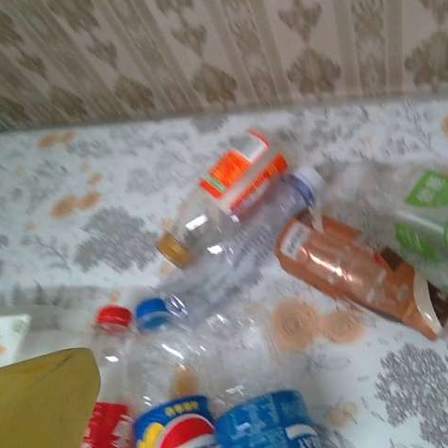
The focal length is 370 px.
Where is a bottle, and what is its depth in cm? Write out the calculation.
Position in the image: (359, 273)
Opposite edges: (372, 311), (401, 259)
Size in the image = √((401 - 372)² + (311 - 259)²) = 60 px
Real size ≈ 4.3 cm
Depth = focal length × real size / size in the image = 370 × 4.3 / 60 = 26.5 cm
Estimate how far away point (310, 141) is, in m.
0.424
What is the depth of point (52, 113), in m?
0.639
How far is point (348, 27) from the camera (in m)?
0.394
